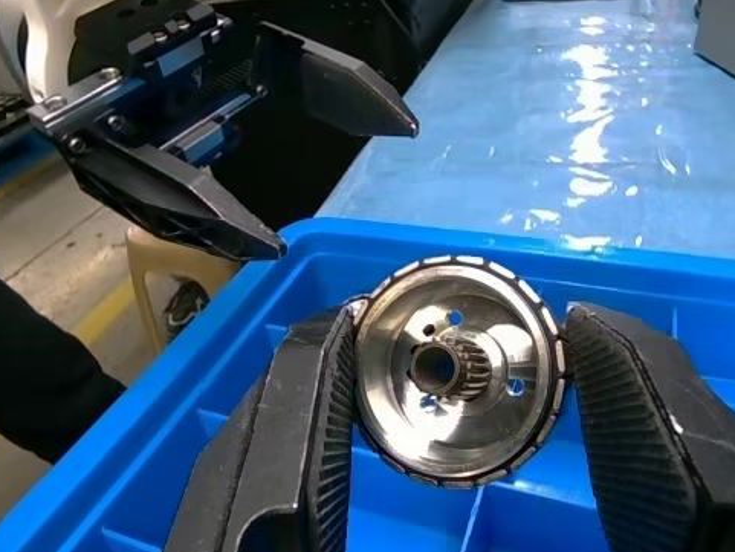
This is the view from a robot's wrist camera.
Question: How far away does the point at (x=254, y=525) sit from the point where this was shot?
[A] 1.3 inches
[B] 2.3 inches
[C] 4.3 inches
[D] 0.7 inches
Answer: [B] 2.3 inches

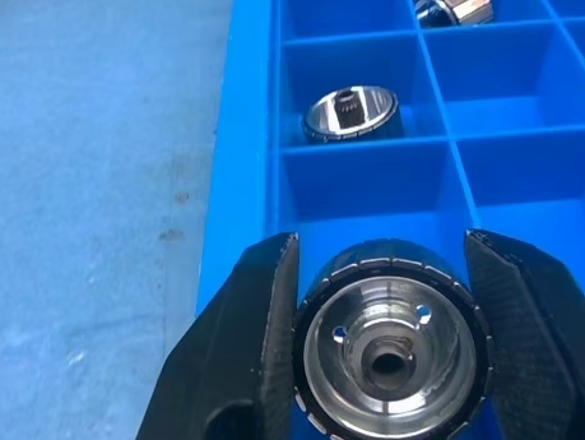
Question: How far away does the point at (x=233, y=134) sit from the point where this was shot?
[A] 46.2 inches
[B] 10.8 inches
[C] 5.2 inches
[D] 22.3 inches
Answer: [C] 5.2 inches

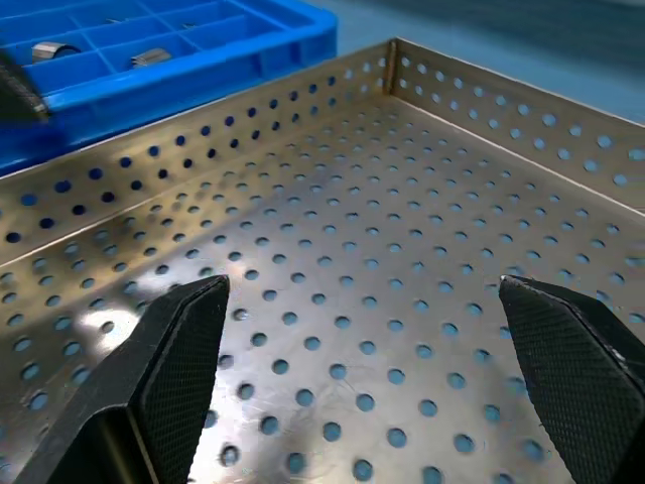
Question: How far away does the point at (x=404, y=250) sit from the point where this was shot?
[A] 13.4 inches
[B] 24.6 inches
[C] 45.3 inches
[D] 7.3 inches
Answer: [D] 7.3 inches

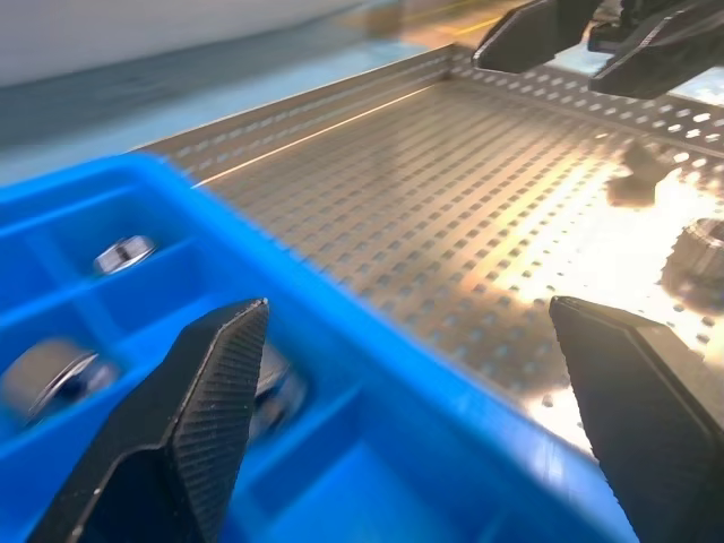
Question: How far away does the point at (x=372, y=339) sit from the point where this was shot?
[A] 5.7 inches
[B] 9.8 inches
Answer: [A] 5.7 inches

